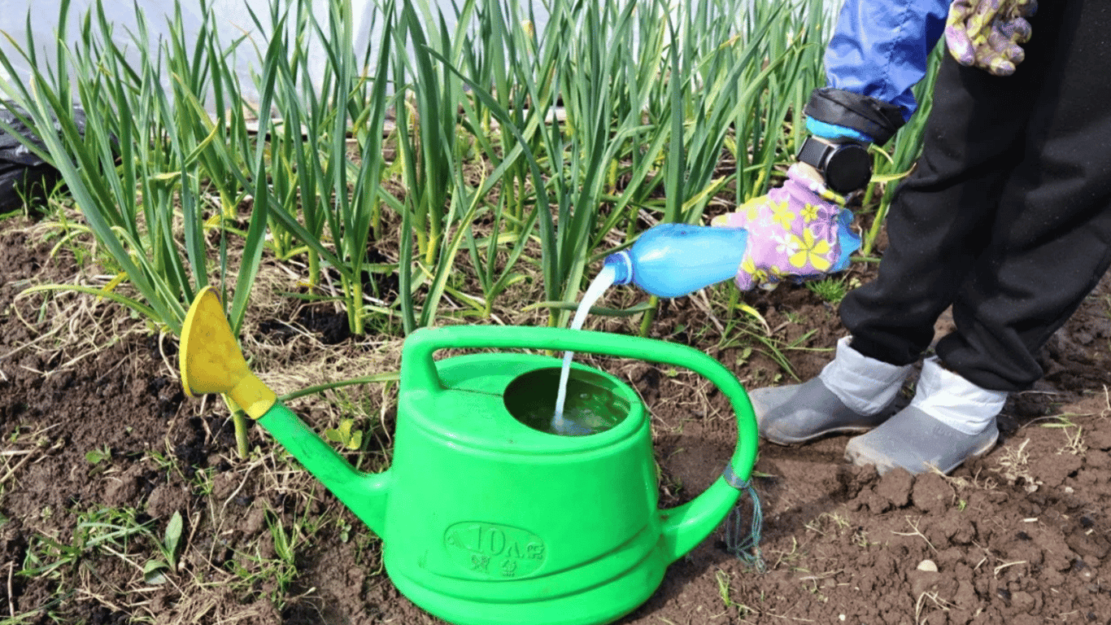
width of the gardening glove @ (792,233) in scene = 10.8 centimeters
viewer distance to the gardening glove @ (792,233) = 117.7 centimeters
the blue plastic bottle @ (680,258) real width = 7.1 centimeters
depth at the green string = 130.3 centimeters
